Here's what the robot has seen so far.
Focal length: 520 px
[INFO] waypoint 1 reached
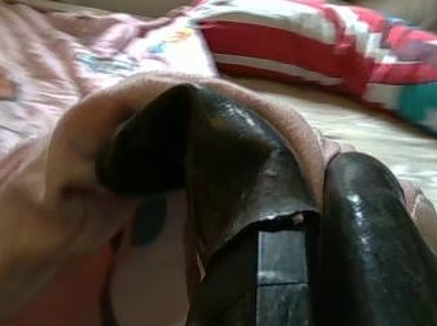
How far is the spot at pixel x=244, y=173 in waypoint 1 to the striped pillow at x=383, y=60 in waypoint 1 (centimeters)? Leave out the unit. 108.7
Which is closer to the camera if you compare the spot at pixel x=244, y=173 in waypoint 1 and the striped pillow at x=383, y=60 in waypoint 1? spot at pixel x=244, y=173 in waypoint 1
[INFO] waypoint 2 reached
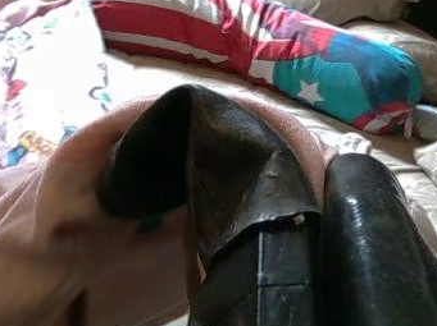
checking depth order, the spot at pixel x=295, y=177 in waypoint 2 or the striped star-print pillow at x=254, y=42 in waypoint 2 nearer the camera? spot at pixel x=295, y=177 in waypoint 2
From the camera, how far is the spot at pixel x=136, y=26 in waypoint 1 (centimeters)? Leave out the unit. 121.2
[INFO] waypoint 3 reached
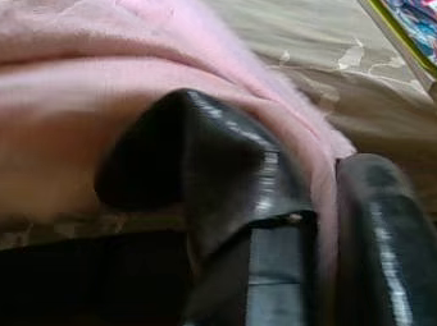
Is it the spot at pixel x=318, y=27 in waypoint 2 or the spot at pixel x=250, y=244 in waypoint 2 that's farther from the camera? spot at pixel x=318, y=27 in waypoint 2
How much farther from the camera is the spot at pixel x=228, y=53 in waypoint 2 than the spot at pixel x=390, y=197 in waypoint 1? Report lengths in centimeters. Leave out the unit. 120.5
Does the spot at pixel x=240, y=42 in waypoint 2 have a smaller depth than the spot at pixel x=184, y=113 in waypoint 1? No
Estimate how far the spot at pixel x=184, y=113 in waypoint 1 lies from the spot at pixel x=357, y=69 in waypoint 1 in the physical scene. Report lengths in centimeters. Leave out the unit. 109.1
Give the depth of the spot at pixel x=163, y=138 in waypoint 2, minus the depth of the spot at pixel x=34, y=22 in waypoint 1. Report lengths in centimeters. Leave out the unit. -109.9
